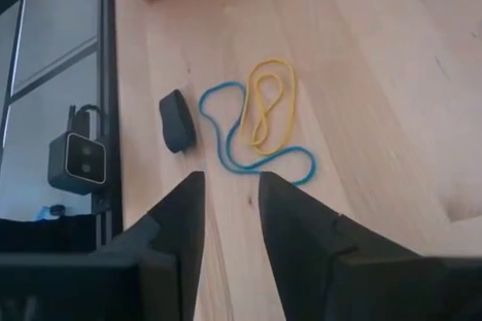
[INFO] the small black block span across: 3 centimetres.
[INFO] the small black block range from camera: 29 centimetres.
